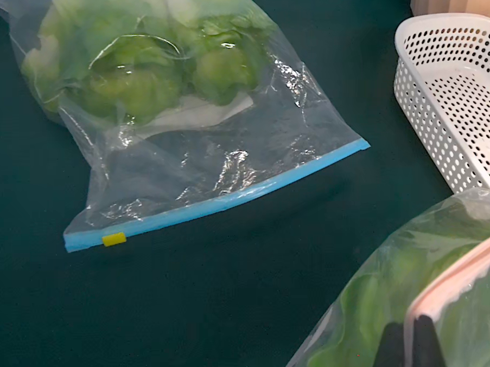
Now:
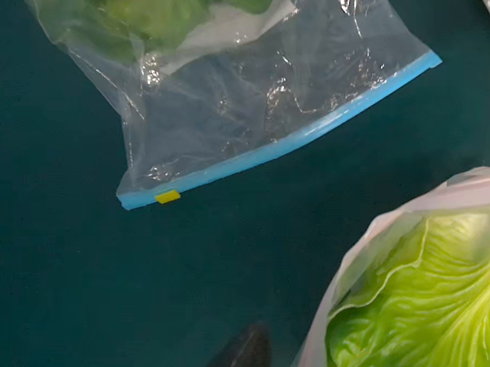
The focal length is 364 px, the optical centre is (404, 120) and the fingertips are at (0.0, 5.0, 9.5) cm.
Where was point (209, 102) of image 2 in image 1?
[171, 163]
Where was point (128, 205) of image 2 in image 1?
[72, 246]
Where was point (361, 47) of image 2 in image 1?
[305, 131]
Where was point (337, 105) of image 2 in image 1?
[282, 172]
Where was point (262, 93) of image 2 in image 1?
[219, 157]
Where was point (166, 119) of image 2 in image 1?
[129, 173]
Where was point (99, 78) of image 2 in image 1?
[79, 134]
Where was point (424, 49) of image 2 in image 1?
[357, 136]
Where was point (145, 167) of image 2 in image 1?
[102, 206]
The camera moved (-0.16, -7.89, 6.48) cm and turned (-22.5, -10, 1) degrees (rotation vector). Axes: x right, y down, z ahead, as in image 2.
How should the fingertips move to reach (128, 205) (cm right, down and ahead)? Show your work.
Same point in image 1: (72, 246)
Lens distortion: small
Corrected for the turn = (72, 246) rotated by (22.5, 10, -1) degrees = (187, 96)
Disparity in y = 96 - 205 = -109 px
Pixels from centre = 96 - 120 = -24 px
Depth = (focal length · move down - pixels from centre · move ahead) / disparity = (364 · (-7.89) - (-24) · 6.48) / (-109) = (-2871.96 - (-155.52)) / (-109) = -2716.44 / (-109) = 24.9 cm
Right of the camera ≈ -18.9 cm
Down from the camera ≈ 5.3 cm
From the fingertips = (right, down, depth) - fingertips = (-18.9, 5.3, 24.9) - (0.0, 5.0, 9.5) = (-18.9, 0.3, 15.4) cm
Between the fingers? no
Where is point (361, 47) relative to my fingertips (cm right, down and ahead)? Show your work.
Same point in image 1: (305, 131)
Lens distortion: small, but non-square pixels can throw off triangulation
Depth by eye ≈ 29.4 cm
Right of the camera ≈ -3.5 cm
Down from the camera ≈ -5.5 cm
From the fingertips = (right, down, depth) - fingertips = (-3.5, -5.5, 29.4) - (0.0, 5.0, 9.5) = (-3.5, -10.5, 19.9) cm
Between the fingers? no
